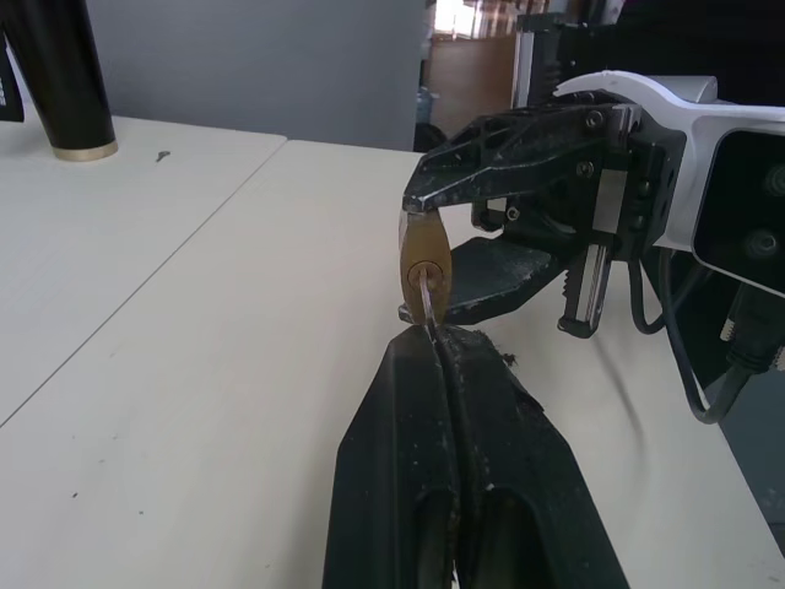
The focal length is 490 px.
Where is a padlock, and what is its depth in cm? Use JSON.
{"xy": [425, 254], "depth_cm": 10.2}
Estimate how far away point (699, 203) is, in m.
0.145
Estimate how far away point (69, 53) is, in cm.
47.6
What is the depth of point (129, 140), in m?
0.591
